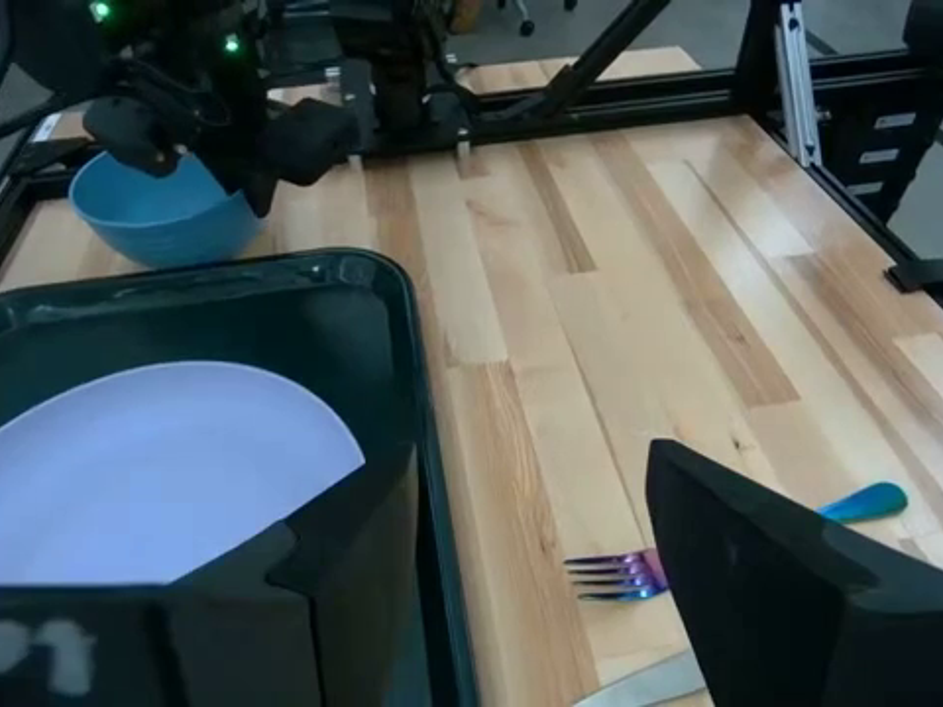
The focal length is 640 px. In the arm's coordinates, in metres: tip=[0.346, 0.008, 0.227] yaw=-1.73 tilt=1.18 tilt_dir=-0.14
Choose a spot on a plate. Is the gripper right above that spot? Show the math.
Plate: at (105, 472)
Going straight down, the gripper lands: below the image
Offset right in the image: about -0.244 m
Offset up in the image: about 0.162 m
Image right, in the arm's axes = (cos(yaw), sin(yaw)) = (cos(-1.73), sin(-1.73)) = (-0.159, -0.987)
Image up, in the arm's axes = (-sin(yaw), cos(yaw)) = (0.987, -0.159)
Move = offset right * image right + offset up * image up = -0.244 * (-0.159, -0.987) + 0.162 * (0.987, -0.159) = (0.199, 0.215) m
New position = tip + move = (0.346, 0.008) + (0.199, 0.215) = (0.545, 0.223) m
Distance to move = sqrt(0.199^2 + 0.215^2) = 0.293 m
Lined up (within 0.02 m)? 0.293 >= 0.02, so no
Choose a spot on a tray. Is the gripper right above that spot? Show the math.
Tray: at (321, 317)
Going straight down, the gripper lands: below the image
Offset right in the image: about -0.141 m
Offset up in the image: about 0.303 m
Image right, in the arm's axes = (cos(yaw), sin(yaw)) = (cos(-1.73), sin(-1.73)) = (-0.159, -0.987)
Image up, in the arm's axes = (-sin(yaw), cos(yaw)) = (0.987, -0.159)
Move = offset right * image right + offset up * image up = -0.141 * (-0.159, -0.987) + 0.303 * (0.987, -0.159) = (0.321, 0.091) m
New position = tip + move = (0.346, 0.008) + (0.321, 0.091) = (0.667, 0.099) m
Distance to move = sqrt(0.321^2 + 0.091^2) = 0.334 m
Lined up (within 0.02 m)? 0.334 >= 0.02, so no
